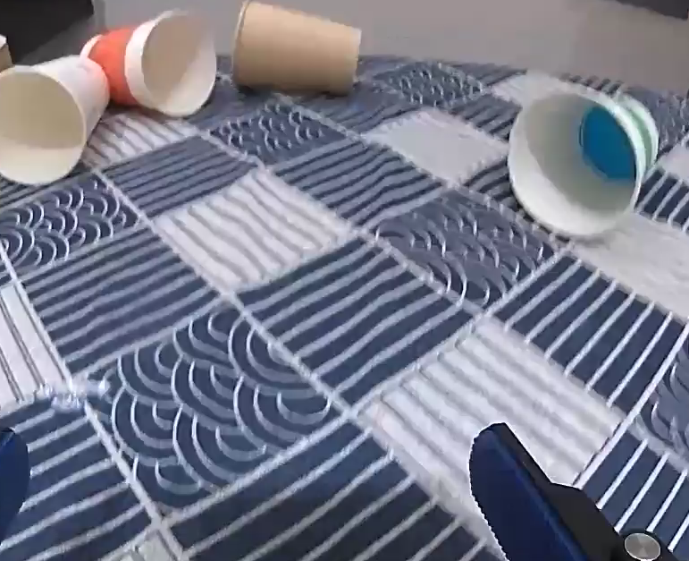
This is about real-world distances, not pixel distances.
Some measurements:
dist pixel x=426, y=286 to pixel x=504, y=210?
8.0 cm

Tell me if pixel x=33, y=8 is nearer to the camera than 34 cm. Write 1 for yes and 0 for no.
0

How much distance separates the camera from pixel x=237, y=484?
16.1 cm

